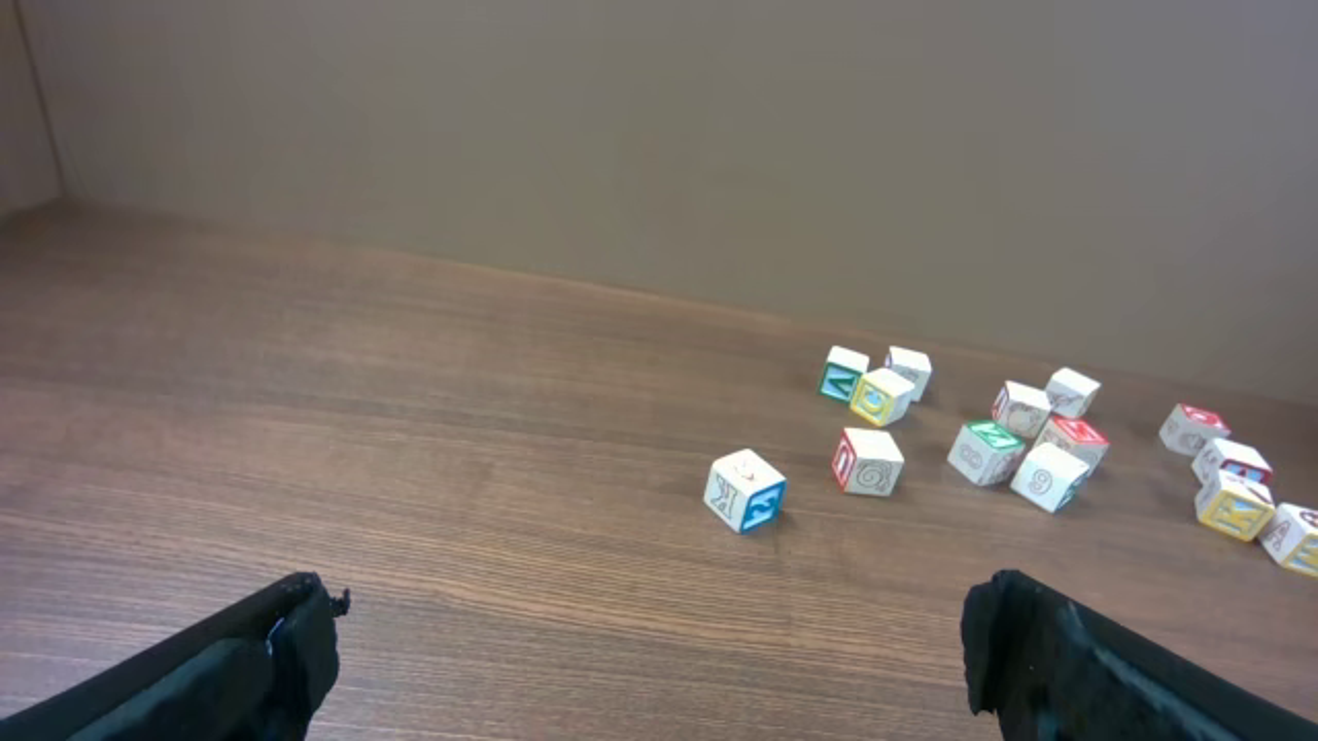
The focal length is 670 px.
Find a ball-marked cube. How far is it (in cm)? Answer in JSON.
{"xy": [744, 490], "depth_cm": 35.6}
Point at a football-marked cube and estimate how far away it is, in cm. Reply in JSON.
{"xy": [868, 460], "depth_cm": 40.0}
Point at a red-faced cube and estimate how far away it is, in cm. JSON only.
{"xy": [1191, 425], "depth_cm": 51.9}
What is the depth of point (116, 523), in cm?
30.2
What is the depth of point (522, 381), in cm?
46.2
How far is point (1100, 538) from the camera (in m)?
0.414
